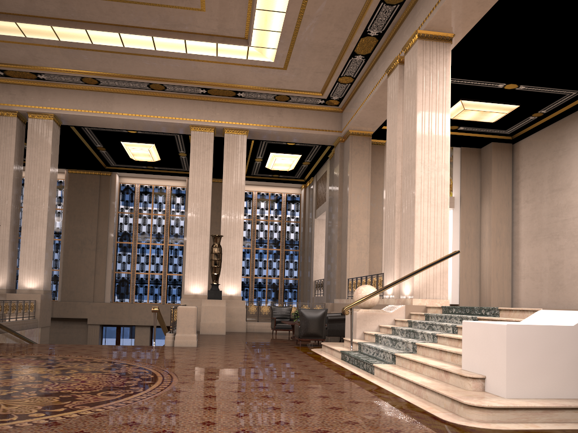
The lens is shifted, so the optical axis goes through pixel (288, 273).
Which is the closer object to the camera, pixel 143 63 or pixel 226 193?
pixel 143 63

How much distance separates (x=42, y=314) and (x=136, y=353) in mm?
7553

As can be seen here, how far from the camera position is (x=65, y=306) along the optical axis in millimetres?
20687

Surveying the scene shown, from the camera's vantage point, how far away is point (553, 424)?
4.14m

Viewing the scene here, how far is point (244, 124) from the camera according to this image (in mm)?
15536

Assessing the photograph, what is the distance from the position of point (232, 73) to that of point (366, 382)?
10795 millimetres

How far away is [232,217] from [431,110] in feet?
24.6

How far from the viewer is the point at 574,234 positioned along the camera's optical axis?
13.3 metres

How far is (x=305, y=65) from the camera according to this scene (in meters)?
13.4

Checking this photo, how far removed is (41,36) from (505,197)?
14.1m

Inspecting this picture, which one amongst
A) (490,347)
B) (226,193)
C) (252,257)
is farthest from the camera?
(252,257)

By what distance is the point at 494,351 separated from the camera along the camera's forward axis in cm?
467

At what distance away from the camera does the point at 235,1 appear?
10.8 m

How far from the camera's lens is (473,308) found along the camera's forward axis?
7.74m

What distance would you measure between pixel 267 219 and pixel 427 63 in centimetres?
1394

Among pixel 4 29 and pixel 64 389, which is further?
pixel 4 29

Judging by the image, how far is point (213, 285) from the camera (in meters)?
14.0

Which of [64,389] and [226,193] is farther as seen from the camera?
[226,193]

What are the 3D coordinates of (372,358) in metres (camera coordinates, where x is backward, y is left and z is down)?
(-7.45, -1.25, 1.27)

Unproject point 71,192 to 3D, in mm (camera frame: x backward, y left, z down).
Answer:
(-21287, 9290, -3471)

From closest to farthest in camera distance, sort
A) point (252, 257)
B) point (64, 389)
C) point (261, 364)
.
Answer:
point (64, 389), point (261, 364), point (252, 257)

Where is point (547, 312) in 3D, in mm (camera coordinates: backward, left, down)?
(-5233, -2724, 412)

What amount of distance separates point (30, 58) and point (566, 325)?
14.4m
